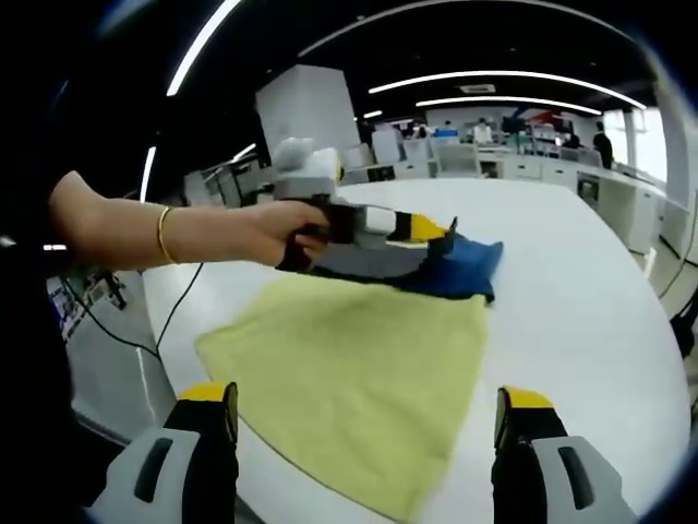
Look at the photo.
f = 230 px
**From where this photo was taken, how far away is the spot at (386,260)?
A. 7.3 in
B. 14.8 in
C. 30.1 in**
B.

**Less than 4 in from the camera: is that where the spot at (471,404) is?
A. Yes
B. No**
B.

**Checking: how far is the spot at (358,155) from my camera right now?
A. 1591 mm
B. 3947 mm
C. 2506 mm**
C.

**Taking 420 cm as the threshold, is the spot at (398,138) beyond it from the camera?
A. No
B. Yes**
A.

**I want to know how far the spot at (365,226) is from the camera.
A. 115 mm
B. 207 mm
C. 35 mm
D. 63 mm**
B.

